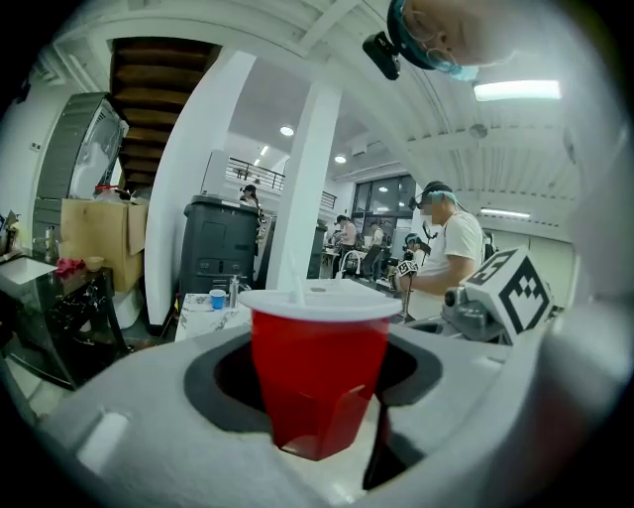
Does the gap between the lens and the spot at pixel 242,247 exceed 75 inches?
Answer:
No
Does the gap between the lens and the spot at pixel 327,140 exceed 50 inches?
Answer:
No
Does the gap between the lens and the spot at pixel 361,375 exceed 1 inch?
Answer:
Yes
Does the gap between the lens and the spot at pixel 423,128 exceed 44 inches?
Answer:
Yes
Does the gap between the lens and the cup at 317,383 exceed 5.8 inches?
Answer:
No
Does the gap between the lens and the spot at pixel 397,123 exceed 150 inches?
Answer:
No
